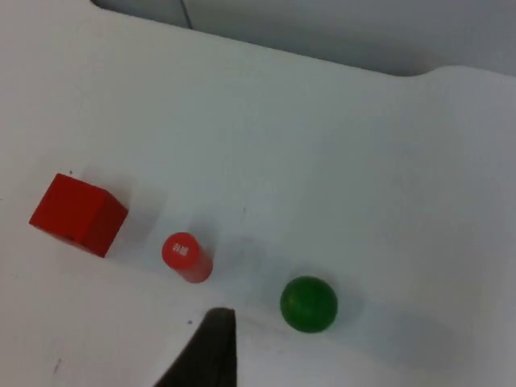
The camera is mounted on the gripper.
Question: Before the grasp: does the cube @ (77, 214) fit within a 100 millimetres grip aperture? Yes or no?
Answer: yes

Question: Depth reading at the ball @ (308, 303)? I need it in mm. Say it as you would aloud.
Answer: three hundred sixty-one millimetres

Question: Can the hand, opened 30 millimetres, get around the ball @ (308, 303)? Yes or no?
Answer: no

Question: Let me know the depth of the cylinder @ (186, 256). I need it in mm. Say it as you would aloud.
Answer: three hundred sixty millimetres

